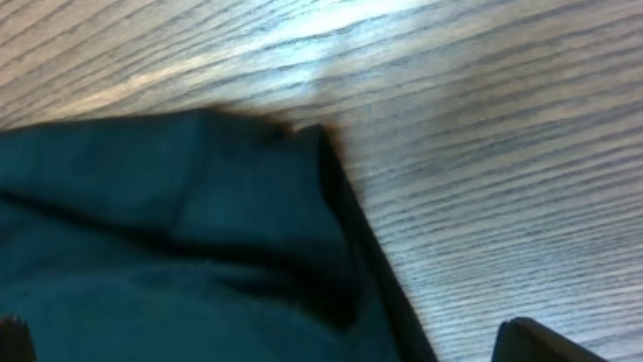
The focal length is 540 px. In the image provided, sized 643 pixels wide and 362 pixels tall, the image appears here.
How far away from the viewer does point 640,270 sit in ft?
0.726

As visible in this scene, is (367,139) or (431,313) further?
(431,313)

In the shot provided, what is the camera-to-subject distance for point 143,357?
27.4 centimetres

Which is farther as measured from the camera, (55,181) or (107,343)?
(107,343)

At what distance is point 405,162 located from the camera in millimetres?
222

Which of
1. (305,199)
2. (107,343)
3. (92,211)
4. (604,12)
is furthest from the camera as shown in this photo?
(107,343)

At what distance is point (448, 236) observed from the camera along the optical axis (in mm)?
230

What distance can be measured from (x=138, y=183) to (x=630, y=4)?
205mm

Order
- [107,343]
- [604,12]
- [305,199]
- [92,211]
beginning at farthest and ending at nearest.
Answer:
[107,343] > [92,211] > [305,199] > [604,12]

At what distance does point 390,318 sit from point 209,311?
8.5 centimetres

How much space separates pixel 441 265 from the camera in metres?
0.235

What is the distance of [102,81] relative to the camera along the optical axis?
9.13 inches

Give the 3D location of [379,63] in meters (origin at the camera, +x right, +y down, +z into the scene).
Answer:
(0.022, -0.046, 0.210)

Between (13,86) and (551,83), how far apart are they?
23.5 centimetres

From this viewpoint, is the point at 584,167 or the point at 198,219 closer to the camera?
the point at 584,167

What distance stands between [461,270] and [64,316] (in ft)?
0.656

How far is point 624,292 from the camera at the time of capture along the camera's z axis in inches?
8.87

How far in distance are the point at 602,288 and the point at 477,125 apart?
82mm

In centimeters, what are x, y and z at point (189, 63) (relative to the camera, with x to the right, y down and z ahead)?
(-5.7, -5.1, 22.3)

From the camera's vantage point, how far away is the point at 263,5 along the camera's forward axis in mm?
209

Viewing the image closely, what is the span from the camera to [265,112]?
0.224 meters

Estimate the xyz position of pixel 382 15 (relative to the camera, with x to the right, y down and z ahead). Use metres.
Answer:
(0.023, -0.063, 0.204)

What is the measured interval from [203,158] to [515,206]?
0.129 m
